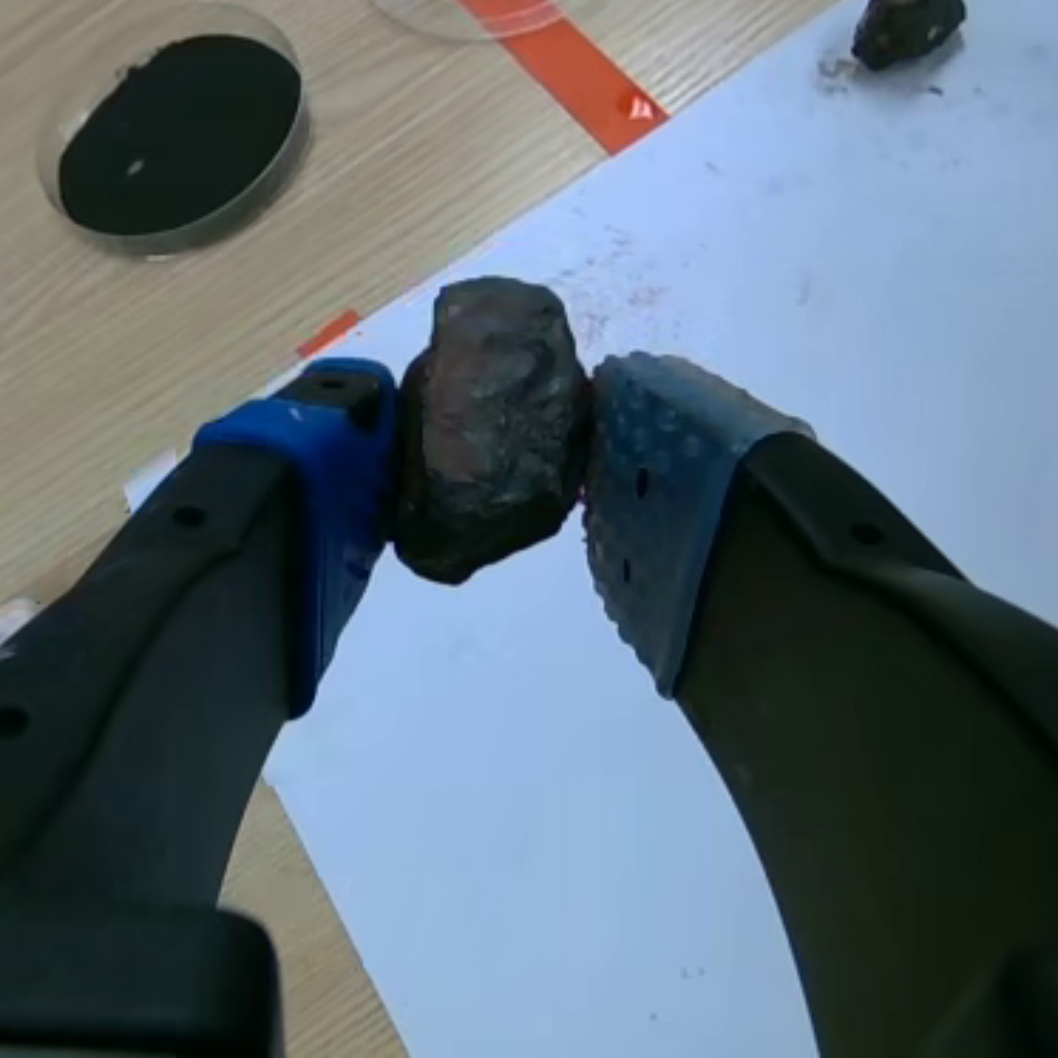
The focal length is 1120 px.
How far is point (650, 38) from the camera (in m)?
0.319
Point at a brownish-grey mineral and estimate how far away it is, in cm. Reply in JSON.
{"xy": [500, 390], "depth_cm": 12.3}
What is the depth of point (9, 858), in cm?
6.2
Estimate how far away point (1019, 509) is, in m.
0.240
